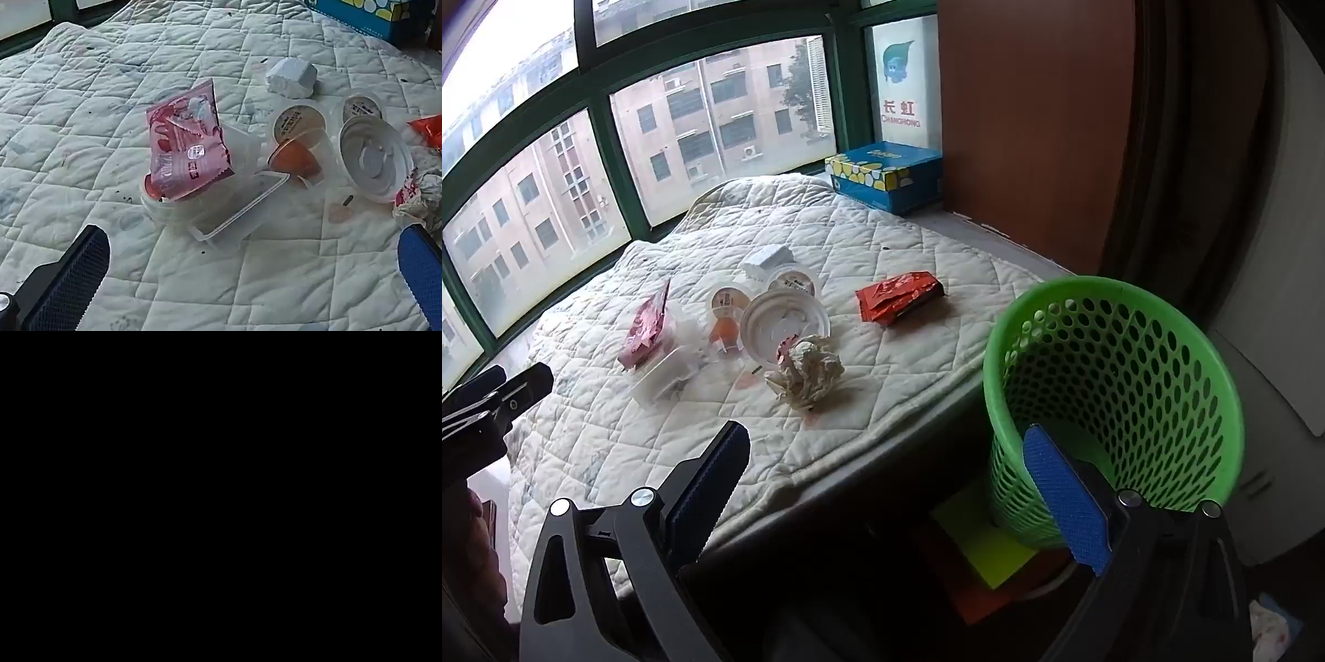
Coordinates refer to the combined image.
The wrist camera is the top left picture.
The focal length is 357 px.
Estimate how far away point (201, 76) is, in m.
0.496
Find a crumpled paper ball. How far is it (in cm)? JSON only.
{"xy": [428, 198], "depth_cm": 27.9}
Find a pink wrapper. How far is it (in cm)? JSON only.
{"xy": [185, 149], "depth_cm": 31.1}
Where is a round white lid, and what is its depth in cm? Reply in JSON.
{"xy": [373, 161], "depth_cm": 34.8}
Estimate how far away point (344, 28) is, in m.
0.620
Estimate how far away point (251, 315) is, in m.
0.247
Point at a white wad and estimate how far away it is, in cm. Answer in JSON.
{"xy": [292, 78], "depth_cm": 43.8}
